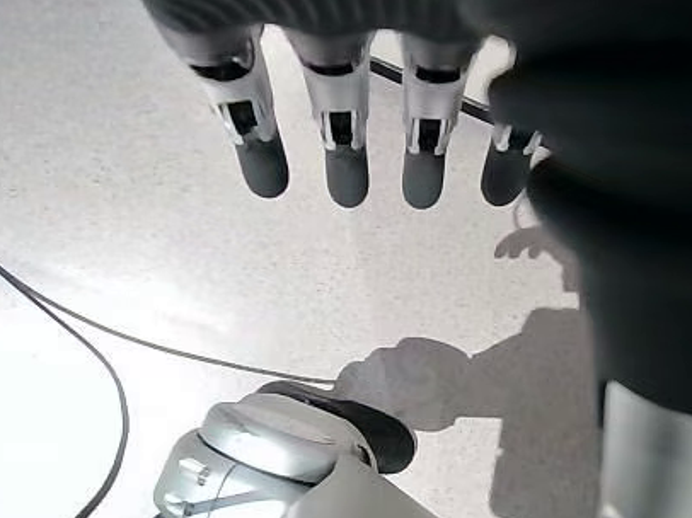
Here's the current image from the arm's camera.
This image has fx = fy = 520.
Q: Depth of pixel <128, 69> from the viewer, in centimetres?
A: About 68 centimetres.
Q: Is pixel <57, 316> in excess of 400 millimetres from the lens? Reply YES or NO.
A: YES.
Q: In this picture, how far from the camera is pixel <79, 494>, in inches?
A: About 22 inches.
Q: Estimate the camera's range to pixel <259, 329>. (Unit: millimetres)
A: About 625 millimetres.
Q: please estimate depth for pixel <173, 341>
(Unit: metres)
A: About 0.61 metres.
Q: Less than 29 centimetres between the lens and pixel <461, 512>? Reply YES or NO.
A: NO.
